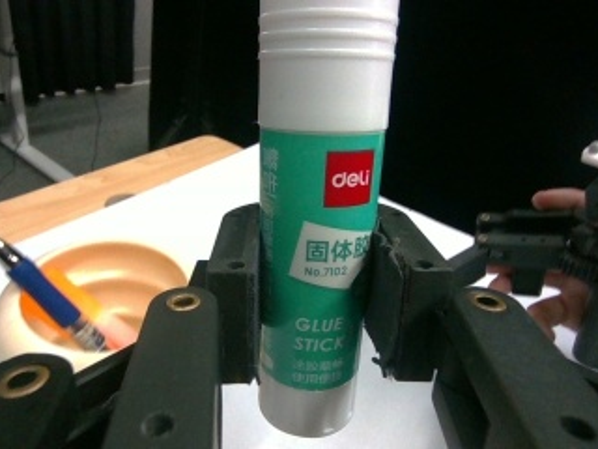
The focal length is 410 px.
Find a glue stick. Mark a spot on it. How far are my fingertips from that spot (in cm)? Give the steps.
Where the fingertips would meet: pixel (307, 251), depth ≈ 11.4 cm
Glue stick: pixel (326, 42), depth ≈ 7.4 cm
Forward = object depth − fingertip depth = 7.4 − 11.4 = -4.0 cm
Right of the fingertips ≈ 0.0 cm
Down from the fingertips ≈ -4.1 cm
Straight-line distance = √(forward² + right² + down²) = √((-4.0)² + 0.0² + (-4.1)²) = 5.7 cm
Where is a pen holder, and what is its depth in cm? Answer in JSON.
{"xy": [122, 272], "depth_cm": 24.7}
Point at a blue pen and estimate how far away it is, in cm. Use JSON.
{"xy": [23, 272], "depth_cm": 18.3}
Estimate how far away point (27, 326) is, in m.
0.18
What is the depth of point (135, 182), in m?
0.51
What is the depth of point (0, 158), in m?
1.58
